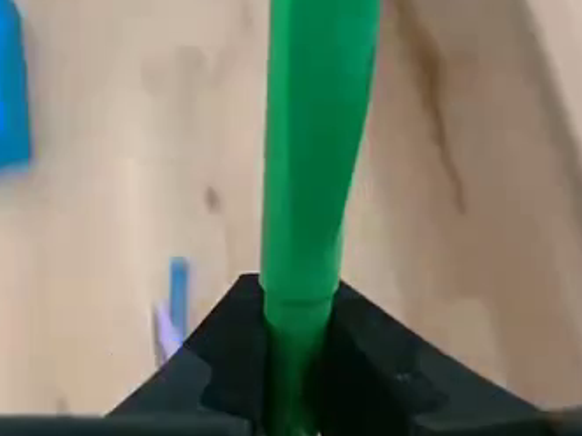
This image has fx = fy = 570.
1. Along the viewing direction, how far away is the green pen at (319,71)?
64 millimeters.
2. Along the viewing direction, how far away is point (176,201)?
320 millimeters.
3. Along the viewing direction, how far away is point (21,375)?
285 millimeters.
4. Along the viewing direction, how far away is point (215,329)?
79 millimeters.
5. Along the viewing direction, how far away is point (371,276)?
315 millimeters.
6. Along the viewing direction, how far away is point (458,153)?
341 millimeters.
